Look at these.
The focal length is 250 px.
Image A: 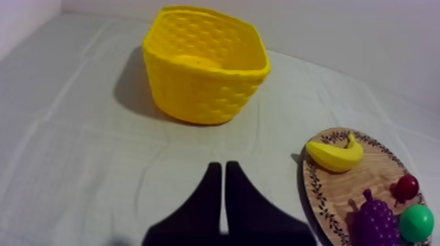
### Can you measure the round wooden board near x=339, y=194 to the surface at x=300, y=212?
9.4 cm.

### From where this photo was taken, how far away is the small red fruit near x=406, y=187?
37.8 cm.

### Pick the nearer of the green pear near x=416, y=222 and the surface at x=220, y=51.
The green pear near x=416, y=222.

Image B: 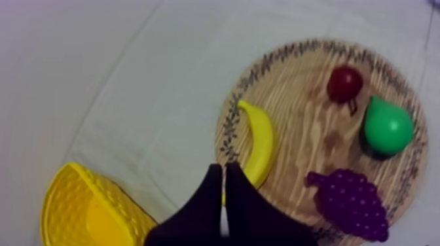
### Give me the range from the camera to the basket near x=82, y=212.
45.1 cm.

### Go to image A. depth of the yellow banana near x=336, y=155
38.0 cm.

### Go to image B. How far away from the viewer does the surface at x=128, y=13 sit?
52.9 cm.

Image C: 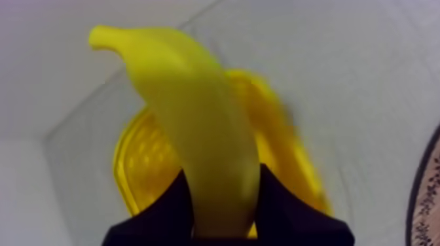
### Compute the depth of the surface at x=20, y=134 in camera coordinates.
46.1 cm.

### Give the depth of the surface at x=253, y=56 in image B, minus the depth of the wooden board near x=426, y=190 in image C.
21.0 cm.

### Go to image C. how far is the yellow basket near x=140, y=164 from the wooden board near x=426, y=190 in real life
36.1 cm.

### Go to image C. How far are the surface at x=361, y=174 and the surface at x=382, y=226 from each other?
7.8 cm.

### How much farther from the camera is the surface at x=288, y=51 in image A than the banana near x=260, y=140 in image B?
37.5 cm.

